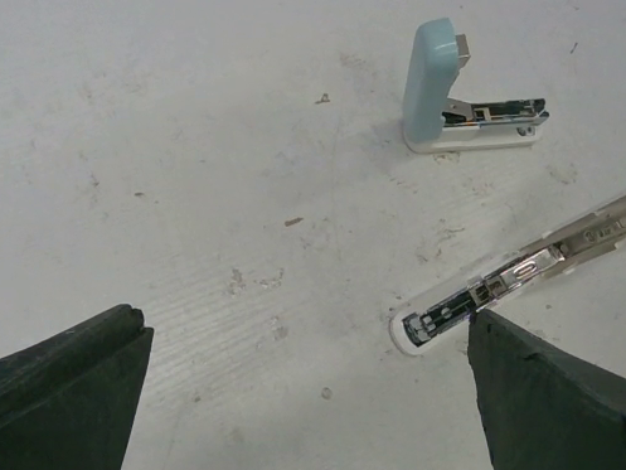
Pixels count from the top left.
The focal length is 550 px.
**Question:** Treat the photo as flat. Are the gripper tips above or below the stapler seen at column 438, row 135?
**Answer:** below

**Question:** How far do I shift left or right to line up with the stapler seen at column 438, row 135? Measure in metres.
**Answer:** right by 0.078 m

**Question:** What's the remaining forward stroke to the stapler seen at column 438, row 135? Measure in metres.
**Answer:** 0.205 m

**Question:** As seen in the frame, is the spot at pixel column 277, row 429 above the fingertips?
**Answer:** no

